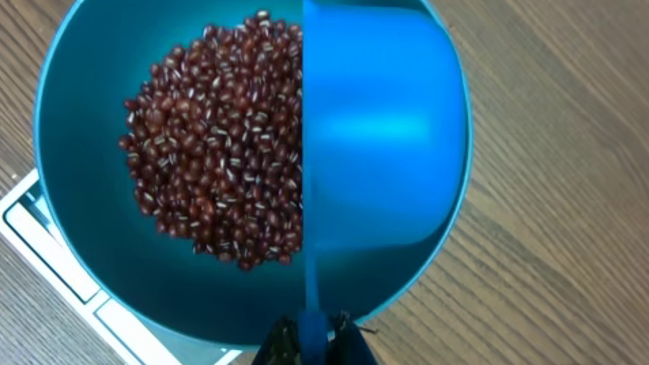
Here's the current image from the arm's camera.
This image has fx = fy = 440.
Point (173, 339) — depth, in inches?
The camera is 9.9 inches from point (173, 339).
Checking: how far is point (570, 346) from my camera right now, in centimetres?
29.0 centimetres, roughly.
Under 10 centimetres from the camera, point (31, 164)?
no
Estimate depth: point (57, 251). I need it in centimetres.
It's roughly 24.6 centimetres from the lens.
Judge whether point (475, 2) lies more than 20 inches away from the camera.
no
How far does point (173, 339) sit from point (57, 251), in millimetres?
81 millimetres
